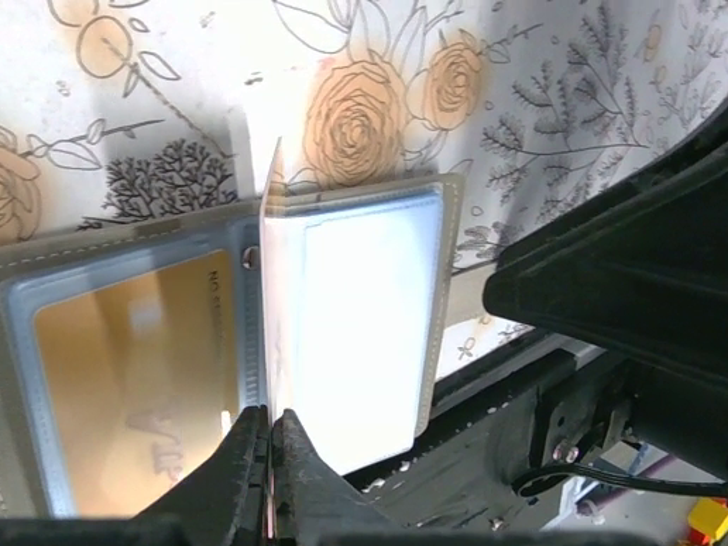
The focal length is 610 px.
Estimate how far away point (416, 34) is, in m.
0.178
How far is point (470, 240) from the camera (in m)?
0.228
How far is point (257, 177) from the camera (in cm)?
16.5
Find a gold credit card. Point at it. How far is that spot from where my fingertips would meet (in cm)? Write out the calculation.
Where the fingertips would meet: at (267, 421), depth ≈ 14.9 cm
Gold credit card: at (134, 339), depth ≈ 15.4 cm
Forward = object depth − fingertip depth = 15.4 − 14.9 = 0.5 cm
Right of the fingertips ≈ -3.4 cm
Down from the fingertips ≈ -2.0 cm
Total distance = √(forward² + right² + down²) = √(0.5² + (-3.4)² + (-2.0)²) = 4.0 cm
